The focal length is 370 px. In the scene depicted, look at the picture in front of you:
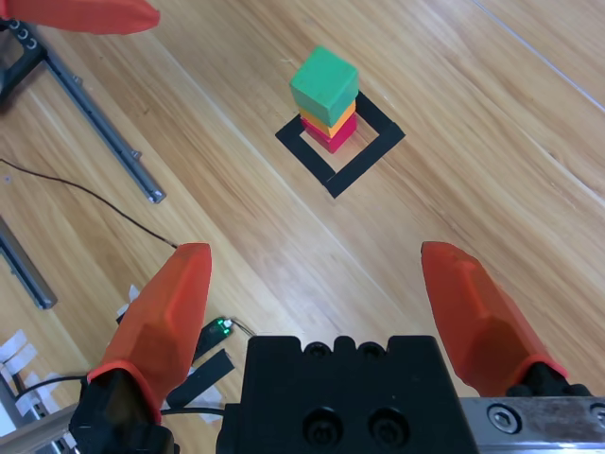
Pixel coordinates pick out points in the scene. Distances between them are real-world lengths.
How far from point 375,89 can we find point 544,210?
214 millimetres

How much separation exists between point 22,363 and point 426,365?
0.542 meters

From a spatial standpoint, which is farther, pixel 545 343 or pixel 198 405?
pixel 198 405

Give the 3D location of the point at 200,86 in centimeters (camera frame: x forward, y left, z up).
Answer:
(44.5, 12.2, 17.9)

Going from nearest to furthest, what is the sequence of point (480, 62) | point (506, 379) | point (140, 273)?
1. point (506, 379)
2. point (480, 62)
3. point (140, 273)

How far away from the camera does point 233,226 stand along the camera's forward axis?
0.421 m

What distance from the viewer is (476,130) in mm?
385

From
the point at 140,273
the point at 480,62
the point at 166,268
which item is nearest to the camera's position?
the point at 166,268

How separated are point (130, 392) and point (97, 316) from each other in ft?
1.360

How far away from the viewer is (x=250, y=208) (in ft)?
1.375

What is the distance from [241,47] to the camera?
44.1cm

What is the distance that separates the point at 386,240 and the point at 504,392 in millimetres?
297

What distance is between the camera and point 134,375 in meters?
0.085

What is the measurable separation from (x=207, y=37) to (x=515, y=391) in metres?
0.488

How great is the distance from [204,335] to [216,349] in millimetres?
23

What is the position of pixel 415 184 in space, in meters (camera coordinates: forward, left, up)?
(0.391, -0.119, 0.053)

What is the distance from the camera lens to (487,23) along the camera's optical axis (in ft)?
1.291

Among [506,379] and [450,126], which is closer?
[506,379]

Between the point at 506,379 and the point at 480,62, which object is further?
the point at 480,62

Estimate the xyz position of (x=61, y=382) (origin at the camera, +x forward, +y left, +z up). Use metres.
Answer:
(0.439, 0.288, -0.177)

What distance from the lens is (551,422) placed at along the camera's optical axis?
0.072 m

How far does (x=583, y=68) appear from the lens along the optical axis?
0.372 metres

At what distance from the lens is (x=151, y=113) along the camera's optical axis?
452mm
